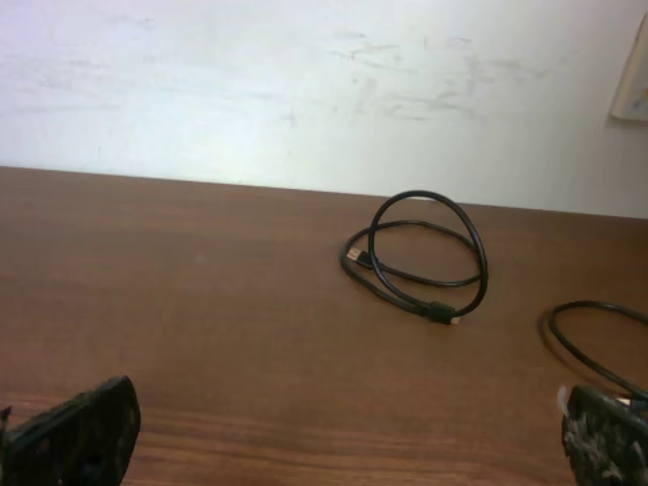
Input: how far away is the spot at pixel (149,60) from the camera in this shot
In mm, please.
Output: 561
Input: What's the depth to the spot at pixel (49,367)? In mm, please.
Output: 325
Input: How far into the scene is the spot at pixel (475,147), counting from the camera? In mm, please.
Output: 580
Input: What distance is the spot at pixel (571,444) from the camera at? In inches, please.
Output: 3
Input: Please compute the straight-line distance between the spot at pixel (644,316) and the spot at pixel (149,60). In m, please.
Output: 0.63
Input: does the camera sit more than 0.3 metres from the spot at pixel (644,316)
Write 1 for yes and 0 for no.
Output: 1
